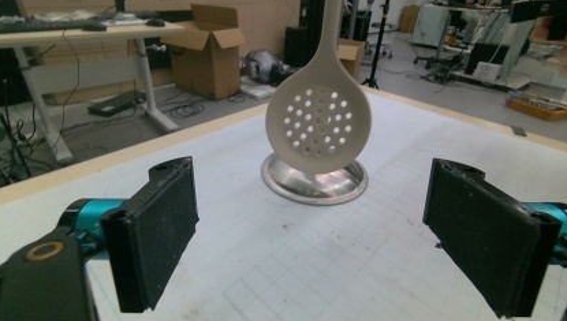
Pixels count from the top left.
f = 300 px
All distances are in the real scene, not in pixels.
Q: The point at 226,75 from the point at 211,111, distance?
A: around 0.36 metres
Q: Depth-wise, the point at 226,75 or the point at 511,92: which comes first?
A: the point at 226,75
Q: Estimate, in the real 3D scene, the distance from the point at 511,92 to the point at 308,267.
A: around 3.43 metres
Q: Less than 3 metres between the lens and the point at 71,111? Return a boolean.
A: true
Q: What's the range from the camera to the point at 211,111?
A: around 2.15 metres
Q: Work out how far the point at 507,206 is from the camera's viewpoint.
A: around 0.07 metres
